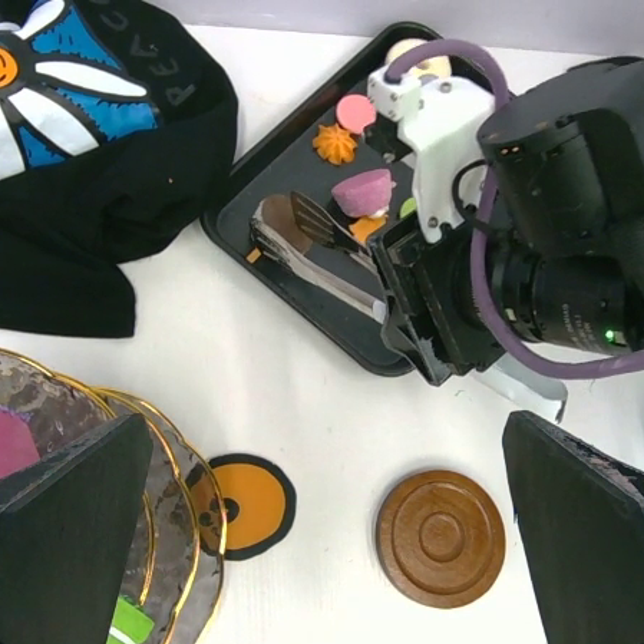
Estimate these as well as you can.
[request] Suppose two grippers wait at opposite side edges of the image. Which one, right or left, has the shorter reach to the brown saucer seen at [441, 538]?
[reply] right
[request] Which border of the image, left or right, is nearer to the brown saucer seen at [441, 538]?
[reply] right
